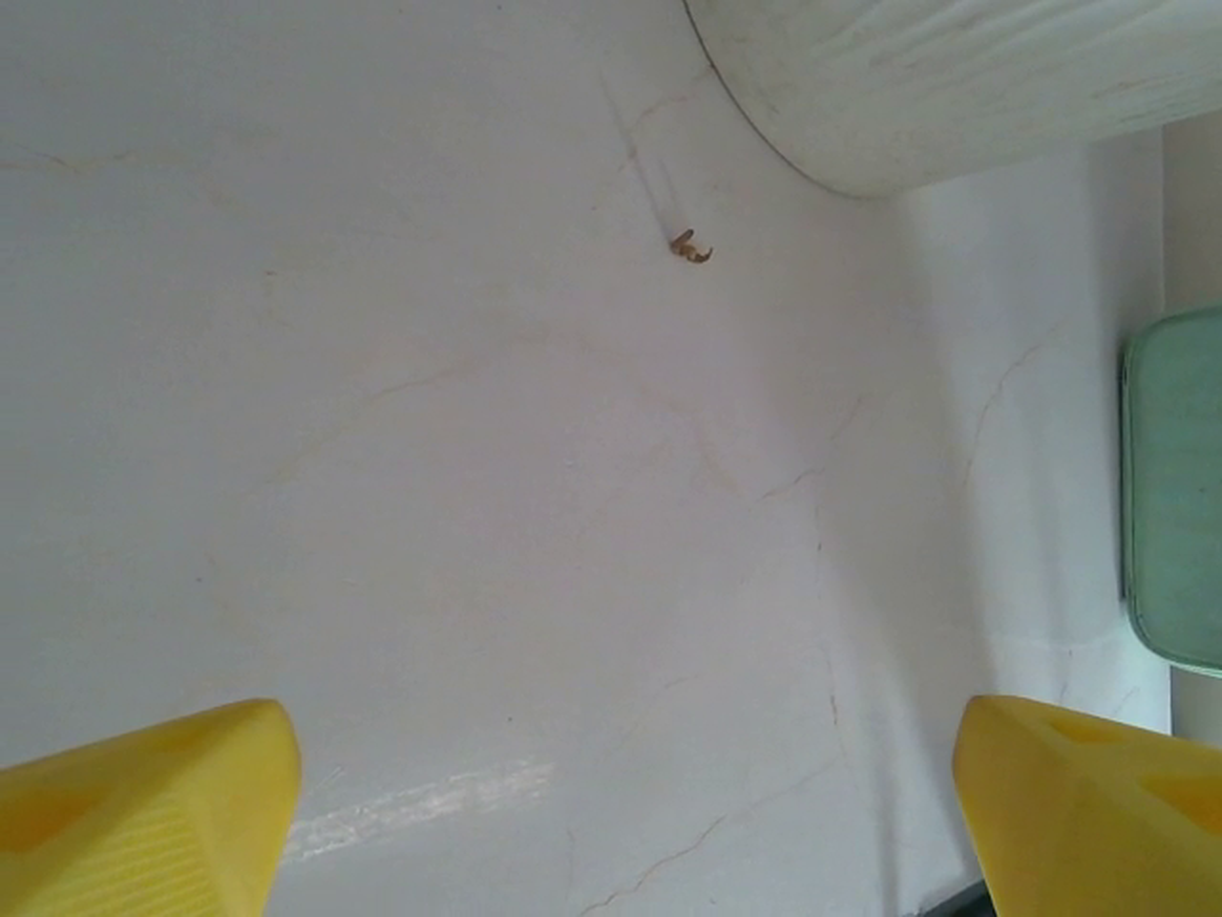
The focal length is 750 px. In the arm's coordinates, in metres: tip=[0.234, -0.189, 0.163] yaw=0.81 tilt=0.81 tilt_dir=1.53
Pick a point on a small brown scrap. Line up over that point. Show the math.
Small brown scrap: at (680, 247)
Going straight down, the gripper lands at: (299, 610)
Gap right in the image ≈ 0.142 m
Gap up in the image ≈ 0.128 m
Image right, in the arm's axes = (cos(yaw), sin(yaw)) = (cos(0.81), sin(0.81)) = (0.689, 0.724)
Image up, in the arm's axes = (-sin(yaw), cos(yaw)) = (-0.724, 0.689)
Move = gap right × image right + gap up × image up = 0.142 × (0.689, 0.724) + 0.128 × (-0.724, 0.689) = (0.005, 0.191) m
Target = tip + move = (0.234, -0.189) + (0.005, 0.191) = (0.239, 0.002) m
Length of the move = √(0.005² + 0.191²) = 0.191 m
Lined up already (within 0.02 m)? 0.191 ≥ 0.02, so no
